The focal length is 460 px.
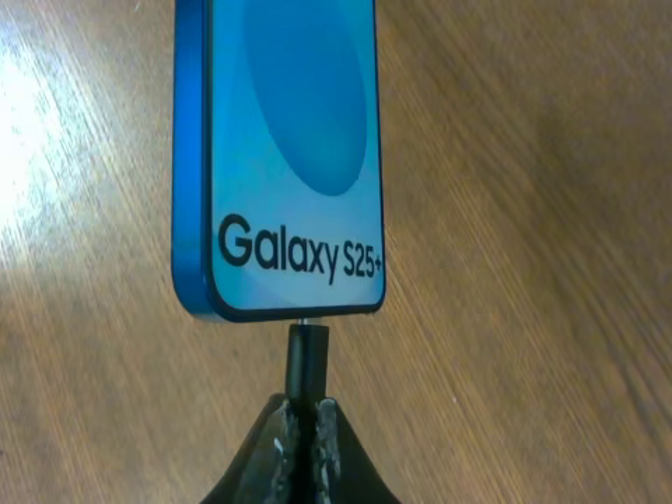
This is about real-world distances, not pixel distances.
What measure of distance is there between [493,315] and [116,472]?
0.191 metres

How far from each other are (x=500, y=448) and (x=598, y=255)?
10.4cm

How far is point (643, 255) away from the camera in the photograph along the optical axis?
0.746 ft

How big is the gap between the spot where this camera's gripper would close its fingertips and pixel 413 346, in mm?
130

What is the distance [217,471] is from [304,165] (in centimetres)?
16.8

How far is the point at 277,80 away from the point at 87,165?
0.187 m

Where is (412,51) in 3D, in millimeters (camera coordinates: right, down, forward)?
(41, -109, 247)

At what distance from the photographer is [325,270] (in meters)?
0.101

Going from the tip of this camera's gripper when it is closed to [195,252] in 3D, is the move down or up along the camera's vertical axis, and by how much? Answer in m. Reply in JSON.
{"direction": "up", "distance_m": 0.035}

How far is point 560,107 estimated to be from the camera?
0.242 metres

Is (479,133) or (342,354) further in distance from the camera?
(479,133)

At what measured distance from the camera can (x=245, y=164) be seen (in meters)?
0.080

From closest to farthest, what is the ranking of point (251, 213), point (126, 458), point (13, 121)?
point (251, 213)
point (126, 458)
point (13, 121)

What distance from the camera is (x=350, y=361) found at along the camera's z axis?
0.215 meters

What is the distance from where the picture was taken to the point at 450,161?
0.235 meters

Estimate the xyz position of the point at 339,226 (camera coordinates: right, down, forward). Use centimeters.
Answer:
(0.1, -0.6, 10.9)

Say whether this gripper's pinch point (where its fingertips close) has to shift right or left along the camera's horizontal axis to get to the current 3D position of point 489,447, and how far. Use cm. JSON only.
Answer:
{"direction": "right", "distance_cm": 7.5}

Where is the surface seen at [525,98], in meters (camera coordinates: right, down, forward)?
(0.099, -0.080, 0.243)

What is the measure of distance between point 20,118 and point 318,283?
0.764ft

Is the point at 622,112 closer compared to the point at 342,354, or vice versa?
the point at 342,354

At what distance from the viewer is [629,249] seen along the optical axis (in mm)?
228

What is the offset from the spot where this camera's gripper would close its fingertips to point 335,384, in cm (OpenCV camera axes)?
(0.5, 2.7, 11.8)

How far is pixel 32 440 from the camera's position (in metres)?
0.206

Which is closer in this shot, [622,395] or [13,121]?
[622,395]

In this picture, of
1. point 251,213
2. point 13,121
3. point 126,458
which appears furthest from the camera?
point 13,121

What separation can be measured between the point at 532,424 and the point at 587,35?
0.670 feet

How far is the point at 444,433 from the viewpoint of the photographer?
0.210 meters
